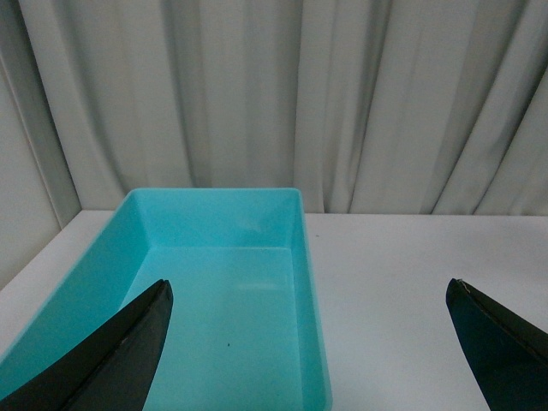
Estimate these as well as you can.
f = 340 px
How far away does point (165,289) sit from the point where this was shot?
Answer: 9.5cm.
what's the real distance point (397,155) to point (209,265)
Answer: 33.9cm.
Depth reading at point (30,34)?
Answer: 45.6cm.
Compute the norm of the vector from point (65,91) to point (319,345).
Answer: 49.7cm.
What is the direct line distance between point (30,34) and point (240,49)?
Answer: 28.3cm.
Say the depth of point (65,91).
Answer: 49.1cm.
